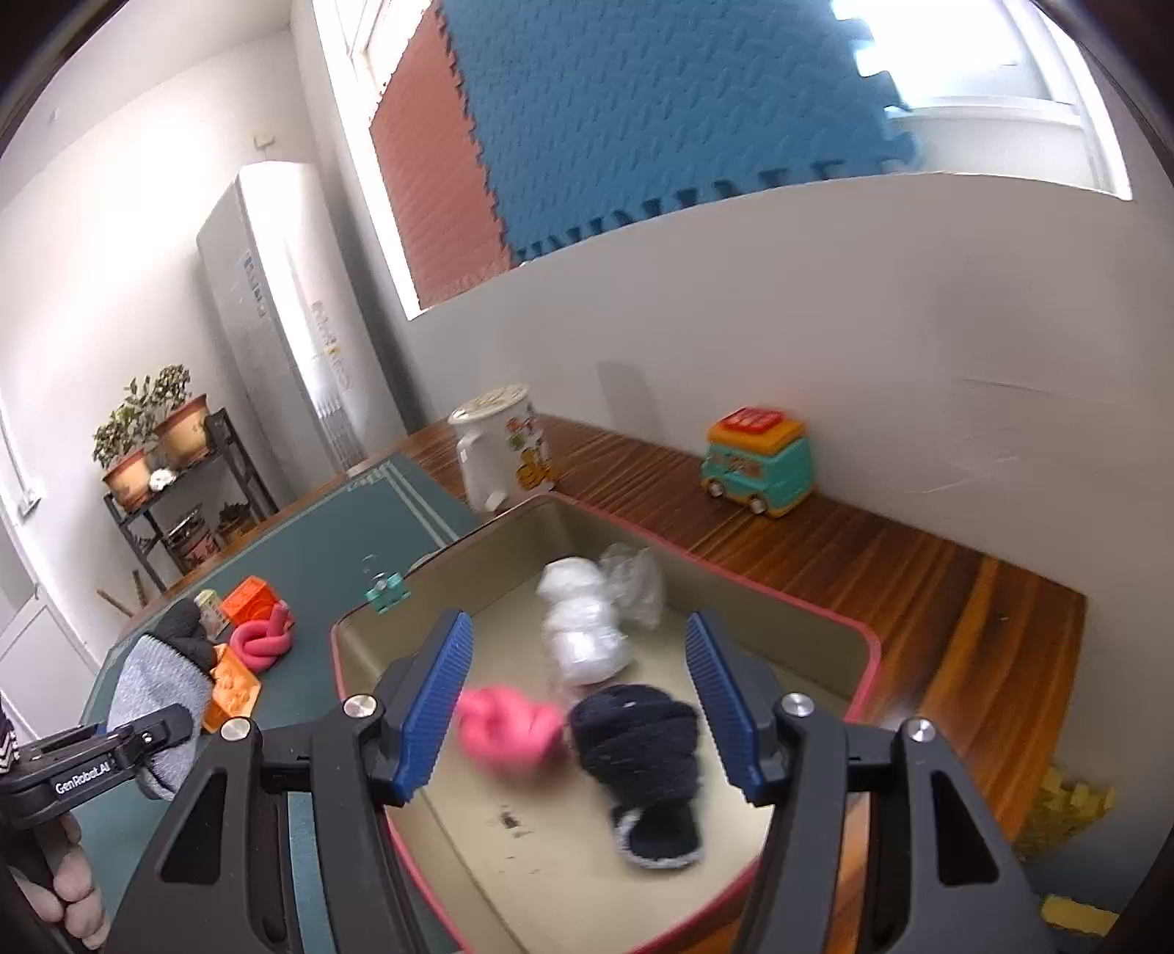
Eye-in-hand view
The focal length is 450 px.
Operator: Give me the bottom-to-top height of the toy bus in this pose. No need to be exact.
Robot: Around 64 millimeters.
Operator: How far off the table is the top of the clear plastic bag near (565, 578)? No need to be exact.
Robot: Around 51 millimeters.
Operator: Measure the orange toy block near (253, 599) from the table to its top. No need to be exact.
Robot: Around 51 millimeters.
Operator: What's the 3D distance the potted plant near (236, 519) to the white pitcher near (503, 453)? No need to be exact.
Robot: Around 1552 millimeters.
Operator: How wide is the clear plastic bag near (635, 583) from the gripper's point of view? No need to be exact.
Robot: Around 32 millimeters.
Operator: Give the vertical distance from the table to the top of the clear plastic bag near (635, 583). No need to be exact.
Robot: Around 48 millimeters.
